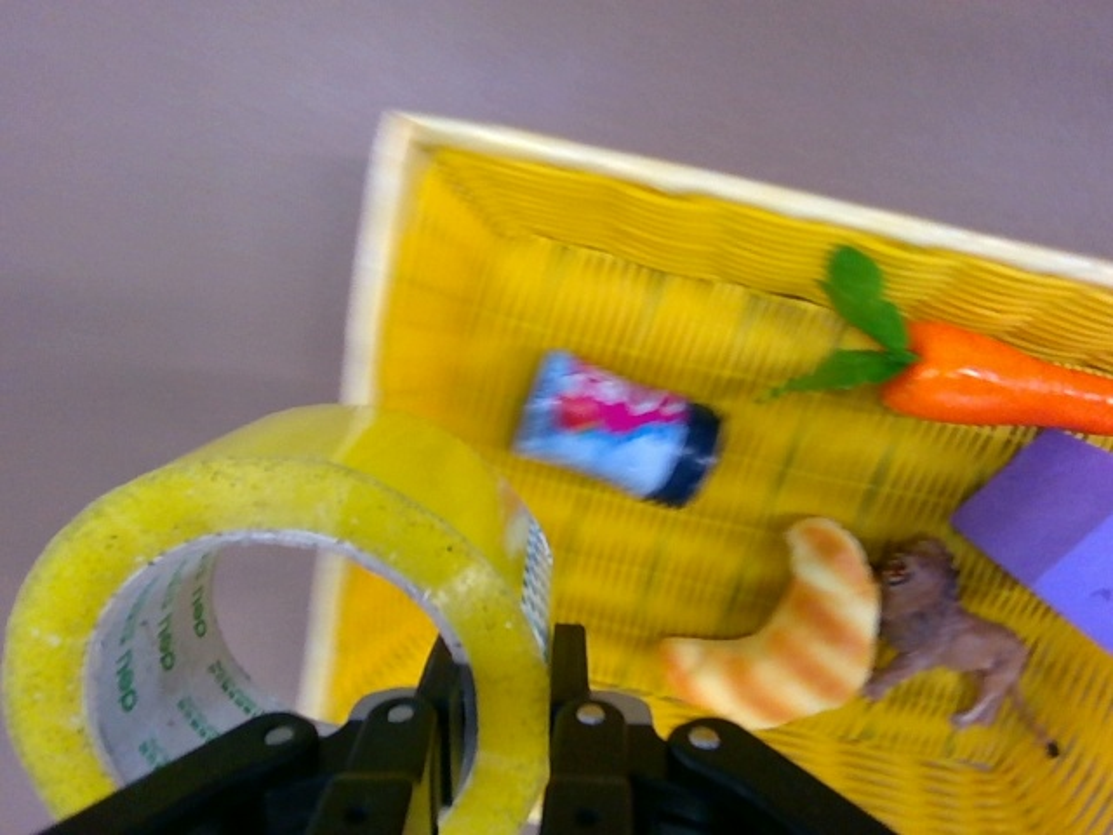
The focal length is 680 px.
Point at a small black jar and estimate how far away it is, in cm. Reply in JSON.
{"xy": [621, 428], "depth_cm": 26.8}
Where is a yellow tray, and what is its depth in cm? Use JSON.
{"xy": [524, 260], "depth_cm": 29.8}
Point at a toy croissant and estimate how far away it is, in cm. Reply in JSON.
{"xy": [793, 625], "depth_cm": 31.7}
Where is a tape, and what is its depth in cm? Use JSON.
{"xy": [279, 574], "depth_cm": 35.2}
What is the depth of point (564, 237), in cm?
28.4
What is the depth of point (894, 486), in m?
0.322
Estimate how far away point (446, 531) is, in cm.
12.1
